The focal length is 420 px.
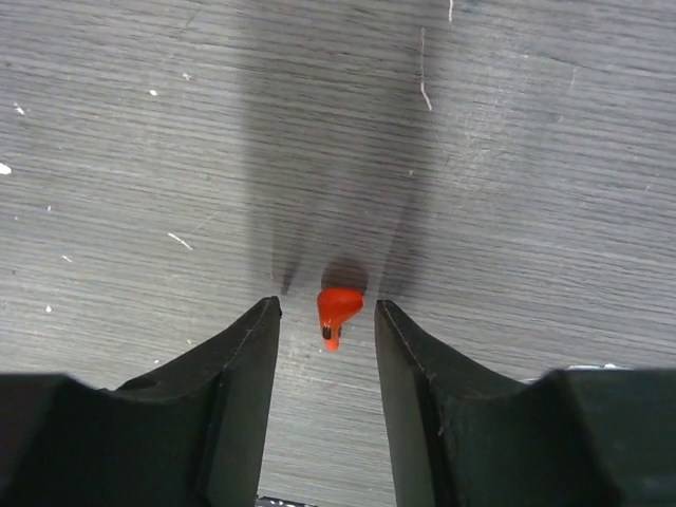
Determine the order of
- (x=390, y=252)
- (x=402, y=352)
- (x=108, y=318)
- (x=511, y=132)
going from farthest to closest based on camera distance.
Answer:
(x=108, y=318) > (x=390, y=252) > (x=511, y=132) > (x=402, y=352)

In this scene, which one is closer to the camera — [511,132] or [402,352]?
[402,352]

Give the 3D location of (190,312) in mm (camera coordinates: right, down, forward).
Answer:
(-57, 22, 167)

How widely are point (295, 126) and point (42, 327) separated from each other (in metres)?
0.149

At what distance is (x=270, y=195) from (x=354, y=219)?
28mm

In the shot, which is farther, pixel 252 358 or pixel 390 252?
pixel 390 252

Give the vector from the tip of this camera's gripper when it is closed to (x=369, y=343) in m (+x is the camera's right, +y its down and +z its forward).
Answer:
(0.017, 0.016, 0.017)

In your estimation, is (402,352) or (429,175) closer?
(402,352)

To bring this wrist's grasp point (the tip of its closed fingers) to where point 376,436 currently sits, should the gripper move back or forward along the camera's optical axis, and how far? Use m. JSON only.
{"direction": "forward", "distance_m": 0.052}

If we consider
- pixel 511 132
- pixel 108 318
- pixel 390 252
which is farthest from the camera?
pixel 108 318

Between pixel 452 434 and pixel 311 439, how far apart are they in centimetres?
17.1

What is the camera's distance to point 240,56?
111mm

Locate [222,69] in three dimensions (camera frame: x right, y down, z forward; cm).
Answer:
(-3.0, -5.2, 11.3)

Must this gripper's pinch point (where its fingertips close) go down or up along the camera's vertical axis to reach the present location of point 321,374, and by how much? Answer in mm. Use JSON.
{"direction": "down", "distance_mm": 33}

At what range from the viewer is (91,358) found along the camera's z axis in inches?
7.47

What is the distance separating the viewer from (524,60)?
0.344ft

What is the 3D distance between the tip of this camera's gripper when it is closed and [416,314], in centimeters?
3.5

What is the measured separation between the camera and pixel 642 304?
143 mm

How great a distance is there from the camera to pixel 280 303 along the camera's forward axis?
159 mm

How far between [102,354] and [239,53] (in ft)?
0.487

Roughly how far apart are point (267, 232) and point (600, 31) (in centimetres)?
10.7

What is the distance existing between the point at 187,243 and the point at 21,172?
5.9 centimetres

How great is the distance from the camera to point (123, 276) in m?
0.159

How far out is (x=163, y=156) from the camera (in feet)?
0.425

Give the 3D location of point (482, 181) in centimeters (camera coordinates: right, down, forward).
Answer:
(4.5, -2.3, 12.4)

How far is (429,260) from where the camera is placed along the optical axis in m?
0.142

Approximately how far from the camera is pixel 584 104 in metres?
0.109
